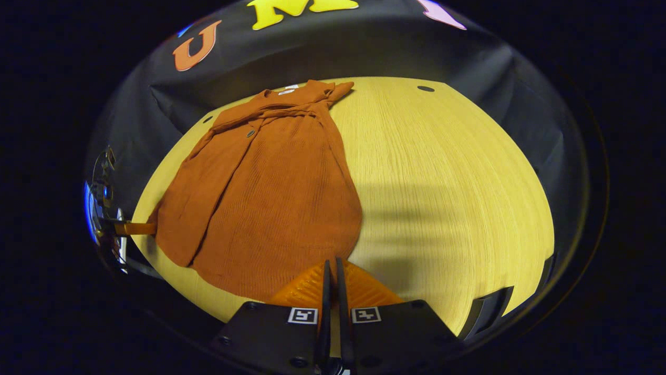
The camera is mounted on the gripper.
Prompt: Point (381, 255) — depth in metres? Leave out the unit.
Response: 0.150

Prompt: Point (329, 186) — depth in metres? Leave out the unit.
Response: 0.203

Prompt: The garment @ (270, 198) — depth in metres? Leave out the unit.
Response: 0.198

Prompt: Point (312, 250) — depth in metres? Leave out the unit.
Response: 0.156

